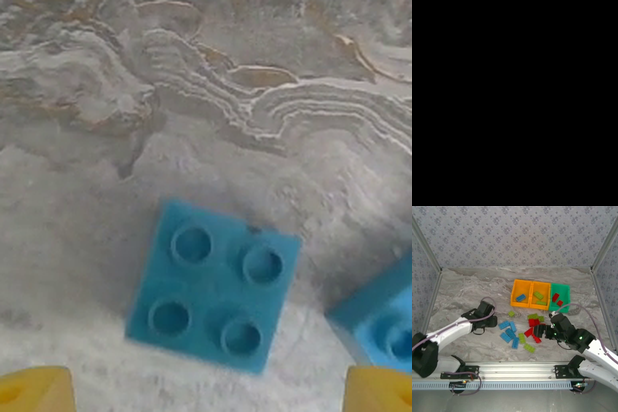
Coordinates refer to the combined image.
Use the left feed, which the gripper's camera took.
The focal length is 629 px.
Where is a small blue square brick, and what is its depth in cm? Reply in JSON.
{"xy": [211, 285], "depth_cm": 13.6}
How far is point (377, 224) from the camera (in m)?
0.162
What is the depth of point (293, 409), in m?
0.157
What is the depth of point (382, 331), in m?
0.140
